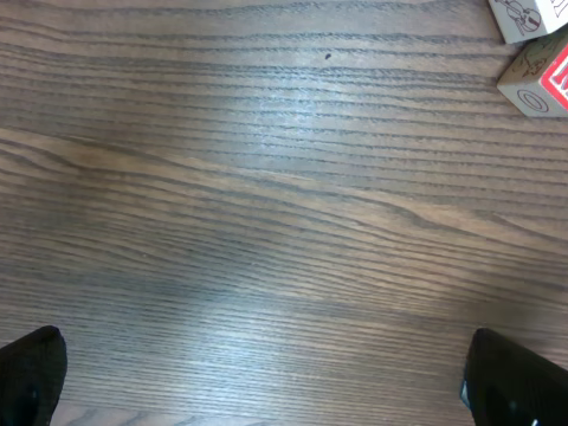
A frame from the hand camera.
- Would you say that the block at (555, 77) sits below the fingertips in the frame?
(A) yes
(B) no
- B
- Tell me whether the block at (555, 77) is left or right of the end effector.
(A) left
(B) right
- B
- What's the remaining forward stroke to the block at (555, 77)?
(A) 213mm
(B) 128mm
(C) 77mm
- B
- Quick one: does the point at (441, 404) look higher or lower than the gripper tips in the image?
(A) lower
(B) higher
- A
